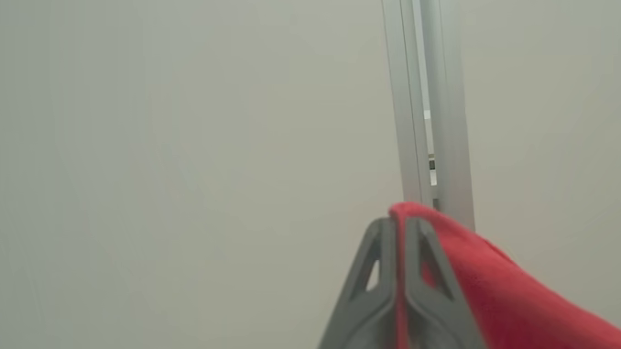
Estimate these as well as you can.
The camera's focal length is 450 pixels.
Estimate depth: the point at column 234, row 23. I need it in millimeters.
453 mm

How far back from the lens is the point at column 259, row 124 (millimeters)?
455 mm

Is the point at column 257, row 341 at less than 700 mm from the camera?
yes

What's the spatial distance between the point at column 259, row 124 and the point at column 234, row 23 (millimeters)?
96 mm

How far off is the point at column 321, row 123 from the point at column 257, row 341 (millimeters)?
226 mm

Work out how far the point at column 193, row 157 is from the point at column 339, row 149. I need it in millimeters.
136 mm

